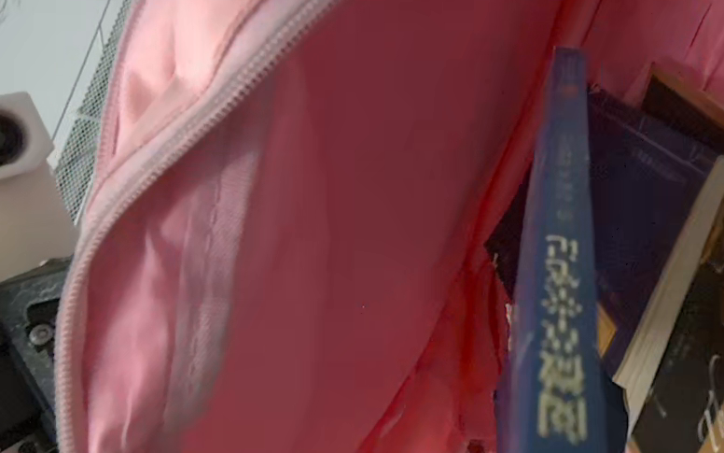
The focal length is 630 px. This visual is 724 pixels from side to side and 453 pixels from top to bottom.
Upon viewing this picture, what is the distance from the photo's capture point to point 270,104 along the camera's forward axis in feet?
0.54

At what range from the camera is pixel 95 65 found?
0.88 m

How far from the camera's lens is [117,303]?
0.17 m

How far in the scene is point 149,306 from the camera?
17.0cm

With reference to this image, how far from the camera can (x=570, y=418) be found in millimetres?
75

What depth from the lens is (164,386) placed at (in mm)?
174

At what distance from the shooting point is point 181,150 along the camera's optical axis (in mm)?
146

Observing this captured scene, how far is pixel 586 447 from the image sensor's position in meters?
0.07

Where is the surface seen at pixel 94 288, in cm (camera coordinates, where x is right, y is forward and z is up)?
(-5.7, 17.1, -1.2)

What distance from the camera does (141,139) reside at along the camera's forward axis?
15.7 centimetres

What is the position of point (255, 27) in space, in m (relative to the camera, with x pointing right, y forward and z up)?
(-0.021, 0.138, 0.039)
